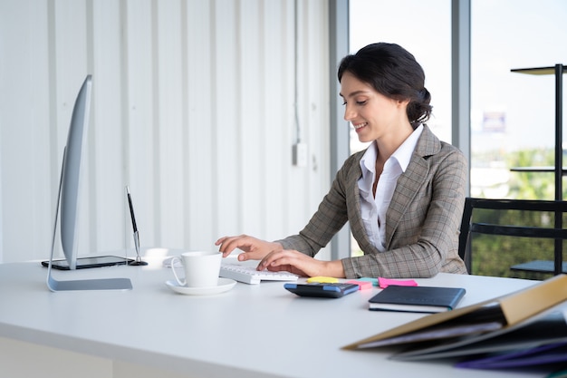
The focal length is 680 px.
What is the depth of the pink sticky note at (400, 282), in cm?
138.4
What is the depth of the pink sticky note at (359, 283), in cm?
133.9
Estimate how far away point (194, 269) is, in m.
1.308
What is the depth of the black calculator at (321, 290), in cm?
123.4
